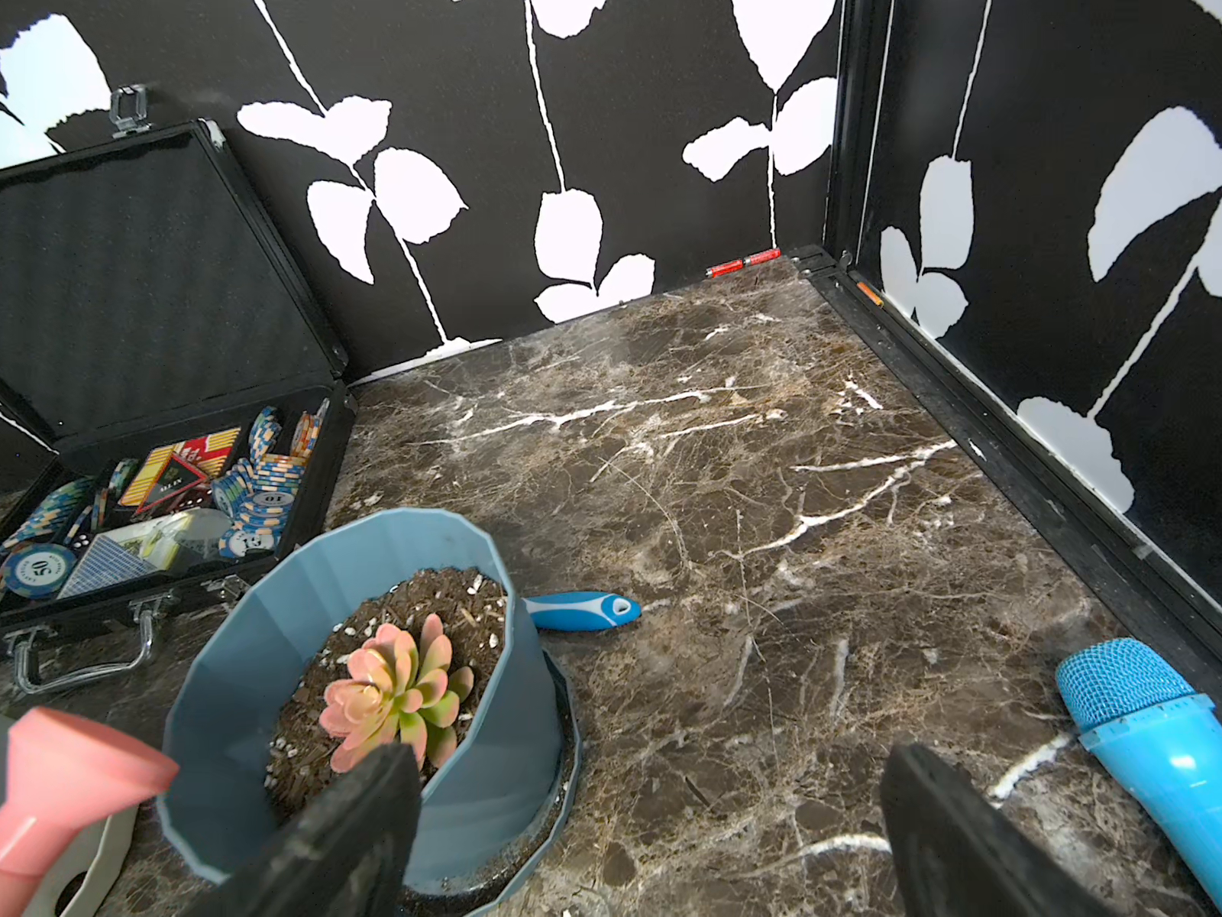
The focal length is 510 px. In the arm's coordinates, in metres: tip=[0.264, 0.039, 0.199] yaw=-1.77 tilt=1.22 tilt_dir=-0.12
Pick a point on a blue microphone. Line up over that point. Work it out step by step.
Blue microphone: pixel (1171, 755)
Where the gripper would land: (727, 894)
Offset right in the picture ≈ 0.183 m
Offset up in the picture ≈ 0.036 m
Picture right, in the arm's axes = (cos(yaw), sin(yaw)) = (cos(-1.77), sin(-1.77)) = (-0.198, -0.980)
Picture up, in the arm's axes = (-sin(yaw), cos(yaw)) = (0.980, -0.198)
Move = offset right × picture right + offset up × picture up = 0.183 × (-0.198, -0.980) + 0.036 × (0.980, -0.198) = (-0.001, -0.186) m
New position = tip + move = (0.264, 0.039) + (-0.001, -0.186) = (0.263, -0.147) m
Distance to move = √((-0.001)² + (-0.186)²) = 0.186 m
Lined up already (within 0.02 m)? 0.186 ≥ 0.02, so no
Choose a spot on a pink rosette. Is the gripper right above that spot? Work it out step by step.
Pink rosette: pixel (392, 691)
Where the gripper would land: (727, 894)
Offset right in the picture ≈ -0.124 m
Offset up in the picture ≈ 0.054 m
Picture right, in the arm's axes = (cos(yaw), sin(yaw)) = (cos(-1.77), sin(-1.77)) = (-0.198, -0.980)
Picture up, in the arm's axes = (-sin(yaw), cos(yaw)) = (0.980, -0.198)
Move = offset right × picture right + offset up × picture up = -0.124 × (-0.198, -0.980) + 0.054 × (0.980, -0.198) = (0.077, 0.111) m
New position = tip + move = (0.264, 0.039) + (0.077, 0.111) = (0.341, 0.150) m
Distance to move = √(0.077² + 0.111²) = 0.135 m
Lined up (within 0.02 m)? 0.135 ≥ 0.02, so no
